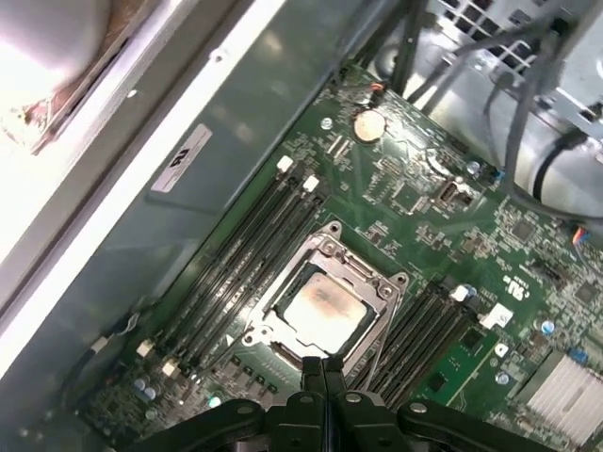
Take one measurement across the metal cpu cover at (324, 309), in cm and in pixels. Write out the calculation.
True span: about 8.2 cm
Edges: (292, 362), (357, 256)
Apparent span = sqrt((357 - 292)^2 + (362 - 256)^2) = 124 px
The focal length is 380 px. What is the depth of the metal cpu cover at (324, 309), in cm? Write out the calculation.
Depth = focal length * true span / apparent span = 380 * 8.2 / 124 = 25.1 cm
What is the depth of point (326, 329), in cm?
24.0
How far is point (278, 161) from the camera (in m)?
0.25
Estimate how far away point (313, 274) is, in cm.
24.4
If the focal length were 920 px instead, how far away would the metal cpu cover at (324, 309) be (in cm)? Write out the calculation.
Depth = focal length * true span / apparent span = 920 * 8.2 / 124 = 60.8 cm
